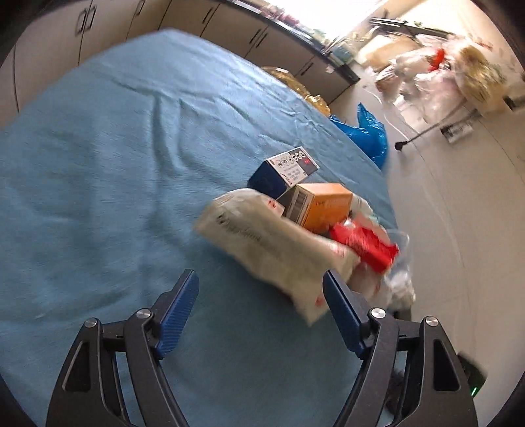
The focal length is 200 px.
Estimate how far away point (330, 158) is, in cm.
34.1
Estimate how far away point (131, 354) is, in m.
0.046
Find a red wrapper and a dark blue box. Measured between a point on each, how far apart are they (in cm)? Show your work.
Red wrapper: at (364, 245), depth ≈ 17.2 cm
Dark blue box: at (282, 171), depth ≈ 18.0 cm
Difference across the image ≈ 10.4 cm
Depth difference = 18.0 − 17.2 = 0.8 cm
Total distance = √(difference across the image² + depth difference²) = √(10.4² + 0.8²) = 10.4 cm
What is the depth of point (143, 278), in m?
0.112
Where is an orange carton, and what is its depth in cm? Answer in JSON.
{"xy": [320, 205], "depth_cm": 18.3}
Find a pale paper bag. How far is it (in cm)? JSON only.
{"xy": [272, 243], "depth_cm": 13.7}
